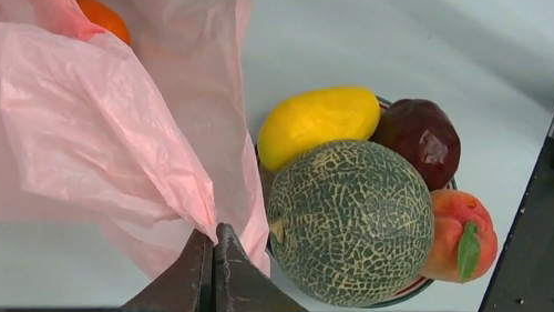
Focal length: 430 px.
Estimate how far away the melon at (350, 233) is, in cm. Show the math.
Physical size ~ 11.5 cm
Edges: (350, 140), (350, 307)
Size in pixels = 307 - 140 = 167 px
Distance = focal length * physical size / size in pixels = 430 * 11.5 / 167 = 29.6 cm
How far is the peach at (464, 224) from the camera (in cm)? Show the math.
Physical size ~ 7.0 cm
Edges: (457, 281), (468, 193)
Size in pixels = sqrt((468 - 457)**2 + (281 - 193)**2) = 89 px
Distance = focal length * physical size / size in pixels = 430 * 7.0 / 89 = 33.8 cm
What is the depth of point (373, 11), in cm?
47.5
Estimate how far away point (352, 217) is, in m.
0.27
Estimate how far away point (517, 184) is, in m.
0.45
